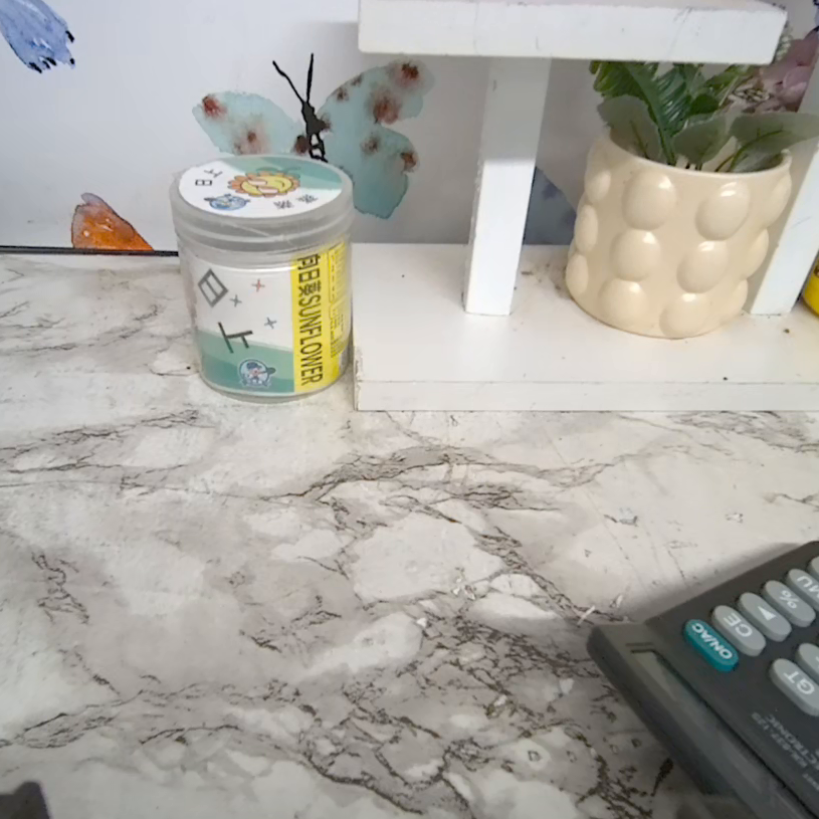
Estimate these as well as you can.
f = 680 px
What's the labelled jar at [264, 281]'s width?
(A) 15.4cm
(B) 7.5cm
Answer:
(B) 7.5cm
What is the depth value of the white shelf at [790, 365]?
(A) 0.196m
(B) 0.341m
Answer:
(B) 0.341m
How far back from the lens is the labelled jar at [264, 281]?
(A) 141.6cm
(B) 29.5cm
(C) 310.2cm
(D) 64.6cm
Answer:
(B) 29.5cm
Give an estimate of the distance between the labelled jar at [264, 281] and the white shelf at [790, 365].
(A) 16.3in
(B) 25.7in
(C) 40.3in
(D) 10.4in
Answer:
(D) 10.4in
